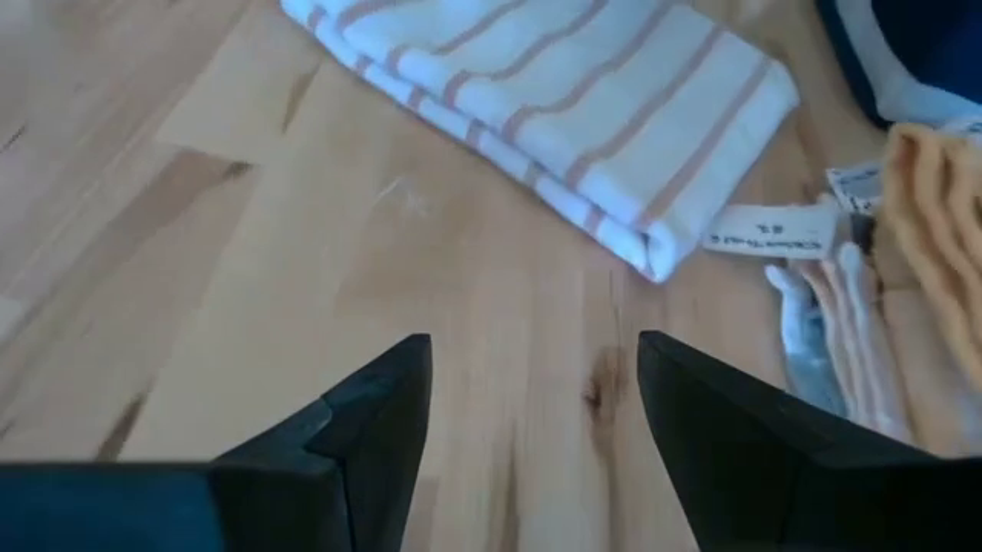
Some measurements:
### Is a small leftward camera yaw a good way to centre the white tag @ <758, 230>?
no

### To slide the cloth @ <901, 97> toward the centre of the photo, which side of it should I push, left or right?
right

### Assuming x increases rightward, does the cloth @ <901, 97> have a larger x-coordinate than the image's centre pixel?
yes

